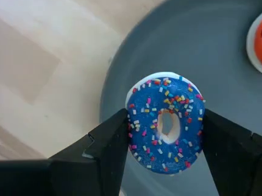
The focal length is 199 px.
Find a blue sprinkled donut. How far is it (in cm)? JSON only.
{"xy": [164, 108], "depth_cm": 9.7}
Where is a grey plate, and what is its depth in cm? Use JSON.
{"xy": [229, 98], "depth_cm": 15.6}
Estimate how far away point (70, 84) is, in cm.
15.7
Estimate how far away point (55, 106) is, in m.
0.159
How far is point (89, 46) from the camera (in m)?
0.154
